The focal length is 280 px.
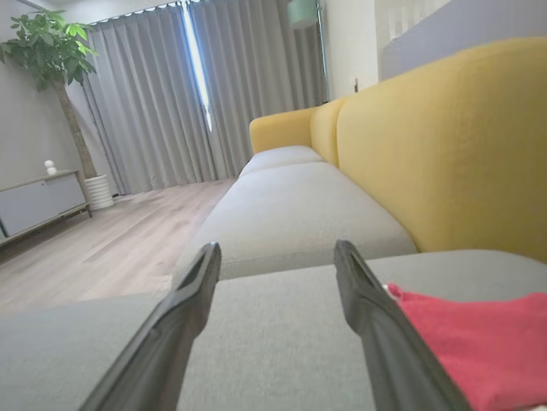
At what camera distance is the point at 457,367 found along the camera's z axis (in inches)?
7.73

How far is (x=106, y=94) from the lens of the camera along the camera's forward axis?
352.6 centimetres

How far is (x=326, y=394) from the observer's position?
217 millimetres

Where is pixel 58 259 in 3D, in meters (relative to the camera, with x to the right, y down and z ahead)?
(-1.402, 0.350, 1.783)

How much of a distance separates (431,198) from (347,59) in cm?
209.2

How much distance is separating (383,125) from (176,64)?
332.9cm

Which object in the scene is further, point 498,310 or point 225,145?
point 225,145

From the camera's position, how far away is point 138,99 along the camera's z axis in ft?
11.622

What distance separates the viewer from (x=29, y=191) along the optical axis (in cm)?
215.2

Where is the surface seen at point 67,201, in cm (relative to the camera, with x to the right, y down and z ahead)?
(-186.6, -3.4, 252.6)

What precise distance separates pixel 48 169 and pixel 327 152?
2610 mm

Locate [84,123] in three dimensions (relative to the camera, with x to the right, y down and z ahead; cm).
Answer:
(-229.2, -99.1, 345.5)

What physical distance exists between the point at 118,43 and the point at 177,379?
13.903ft

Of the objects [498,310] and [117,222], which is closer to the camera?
[498,310]

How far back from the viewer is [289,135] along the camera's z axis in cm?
274.3

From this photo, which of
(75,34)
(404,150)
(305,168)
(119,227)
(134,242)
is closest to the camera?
(404,150)

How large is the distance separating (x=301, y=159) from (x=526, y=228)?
1345 mm

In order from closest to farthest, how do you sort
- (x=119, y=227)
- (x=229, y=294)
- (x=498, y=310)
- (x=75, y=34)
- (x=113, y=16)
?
1. (x=498, y=310)
2. (x=229, y=294)
3. (x=119, y=227)
4. (x=75, y=34)
5. (x=113, y=16)

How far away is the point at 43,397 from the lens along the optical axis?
0.254 m

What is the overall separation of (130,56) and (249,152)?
5.795 ft

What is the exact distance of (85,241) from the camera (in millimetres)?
2081

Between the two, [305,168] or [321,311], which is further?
[305,168]

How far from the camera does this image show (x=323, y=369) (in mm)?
241
